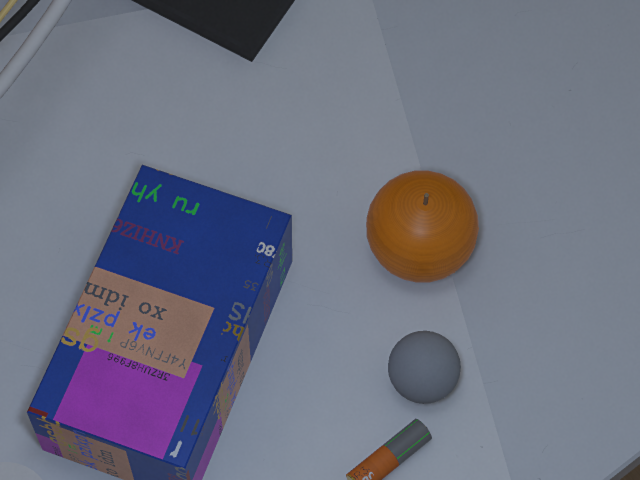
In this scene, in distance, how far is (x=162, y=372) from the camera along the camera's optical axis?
92.9cm

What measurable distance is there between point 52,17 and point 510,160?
294mm

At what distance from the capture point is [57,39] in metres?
1.09

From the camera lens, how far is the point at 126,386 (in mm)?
926

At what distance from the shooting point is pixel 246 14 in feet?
3.54

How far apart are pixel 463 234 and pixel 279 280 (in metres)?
0.11

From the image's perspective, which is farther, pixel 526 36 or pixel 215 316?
pixel 526 36

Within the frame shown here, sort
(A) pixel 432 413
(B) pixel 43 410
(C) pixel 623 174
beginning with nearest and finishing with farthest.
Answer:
(B) pixel 43 410 < (A) pixel 432 413 < (C) pixel 623 174

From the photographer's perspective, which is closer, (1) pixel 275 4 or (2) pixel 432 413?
(2) pixel 432 413

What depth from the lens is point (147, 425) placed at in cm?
91.7

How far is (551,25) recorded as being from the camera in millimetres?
1096

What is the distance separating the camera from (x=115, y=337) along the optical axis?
0.94m

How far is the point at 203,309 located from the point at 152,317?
0.03m

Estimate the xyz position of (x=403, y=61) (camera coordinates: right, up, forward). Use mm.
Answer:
(51, 108, 1084)

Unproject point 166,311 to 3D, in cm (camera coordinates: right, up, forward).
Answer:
(-8.1, -3.8, 94.4)

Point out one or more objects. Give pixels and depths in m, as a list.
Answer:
- ball (424,367): 0.958 m
- box (163,331): 0.939 m

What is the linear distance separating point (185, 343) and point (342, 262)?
5.09 inches

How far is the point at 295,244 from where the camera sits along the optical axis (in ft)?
3.38
